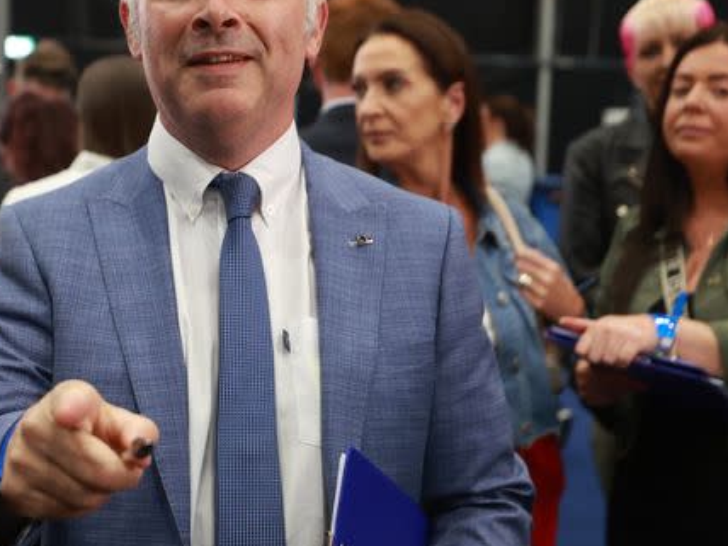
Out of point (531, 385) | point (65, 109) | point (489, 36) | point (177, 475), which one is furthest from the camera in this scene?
point (489, 36)

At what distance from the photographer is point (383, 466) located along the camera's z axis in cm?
140

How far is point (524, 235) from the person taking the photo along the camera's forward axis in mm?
2664

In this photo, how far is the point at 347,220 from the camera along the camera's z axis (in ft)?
4.79

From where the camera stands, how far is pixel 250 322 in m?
1.35

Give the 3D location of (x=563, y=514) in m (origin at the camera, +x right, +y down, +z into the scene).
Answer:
(0.81, 0.98, 5.44)

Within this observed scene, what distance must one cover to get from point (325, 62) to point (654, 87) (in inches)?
33.9

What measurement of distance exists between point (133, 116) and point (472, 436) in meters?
1.57

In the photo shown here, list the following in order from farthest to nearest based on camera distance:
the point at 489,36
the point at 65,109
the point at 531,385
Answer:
the point at 489,36, the point at 65,109, the point at 531,385

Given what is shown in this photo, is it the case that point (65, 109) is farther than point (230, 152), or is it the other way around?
point (65, 109)

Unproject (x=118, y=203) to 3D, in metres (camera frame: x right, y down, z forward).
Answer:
(-0.27, -0.08, 1.40)

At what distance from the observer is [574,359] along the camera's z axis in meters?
2.81

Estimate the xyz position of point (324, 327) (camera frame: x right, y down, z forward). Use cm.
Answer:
(-4, 6, 138)

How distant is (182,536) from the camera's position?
129cm

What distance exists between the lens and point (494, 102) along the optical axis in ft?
21.1

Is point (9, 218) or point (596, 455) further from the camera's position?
point (596, 455)

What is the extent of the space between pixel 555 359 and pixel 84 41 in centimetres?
904

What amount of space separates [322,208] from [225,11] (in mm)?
248

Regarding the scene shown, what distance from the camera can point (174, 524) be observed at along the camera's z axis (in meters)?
1.29

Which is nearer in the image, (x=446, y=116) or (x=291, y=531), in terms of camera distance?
(x=291, y=531)

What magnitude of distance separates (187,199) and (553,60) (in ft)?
35.7

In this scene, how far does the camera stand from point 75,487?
3.35ft

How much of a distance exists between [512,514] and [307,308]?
1.07 feet
